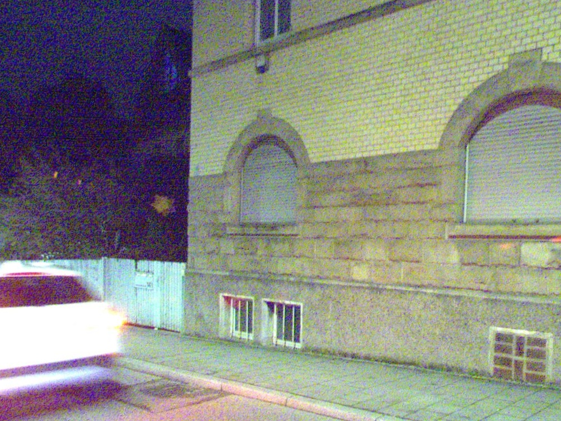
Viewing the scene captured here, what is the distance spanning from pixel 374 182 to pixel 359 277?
1330 mm

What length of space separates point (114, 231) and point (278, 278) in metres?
10.9

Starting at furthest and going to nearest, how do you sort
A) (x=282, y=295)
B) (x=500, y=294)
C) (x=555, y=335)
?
1. (x=282, y=295)
2. (x=500, y=294)
3. (x=555, y=335)

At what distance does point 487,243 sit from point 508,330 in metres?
1.03

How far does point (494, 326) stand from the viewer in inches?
246

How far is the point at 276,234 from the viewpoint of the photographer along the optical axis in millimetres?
9292

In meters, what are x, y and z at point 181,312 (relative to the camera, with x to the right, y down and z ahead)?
(-1.96, 2.01, 11.37)

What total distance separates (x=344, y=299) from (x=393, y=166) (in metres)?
2.00

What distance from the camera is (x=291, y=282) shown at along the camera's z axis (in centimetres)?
888

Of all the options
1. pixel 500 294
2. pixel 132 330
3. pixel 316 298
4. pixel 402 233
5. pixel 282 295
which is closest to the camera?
pixel 132 330

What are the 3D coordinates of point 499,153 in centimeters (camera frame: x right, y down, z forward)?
(268, -69, 664)

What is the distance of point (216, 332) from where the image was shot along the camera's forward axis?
10281 millimetres

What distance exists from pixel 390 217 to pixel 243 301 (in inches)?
150

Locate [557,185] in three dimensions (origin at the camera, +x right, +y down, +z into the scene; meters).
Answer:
(3.17, -0.30, 6.10)

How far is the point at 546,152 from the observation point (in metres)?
6.21

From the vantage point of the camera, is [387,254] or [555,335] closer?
[555,335]

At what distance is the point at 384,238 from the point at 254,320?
9.94 feet

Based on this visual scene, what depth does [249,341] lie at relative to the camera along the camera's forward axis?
9.89 meters

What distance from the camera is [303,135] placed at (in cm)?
899

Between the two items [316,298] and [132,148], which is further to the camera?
[132,148]

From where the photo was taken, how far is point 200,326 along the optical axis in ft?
35.1

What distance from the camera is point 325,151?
8.59m
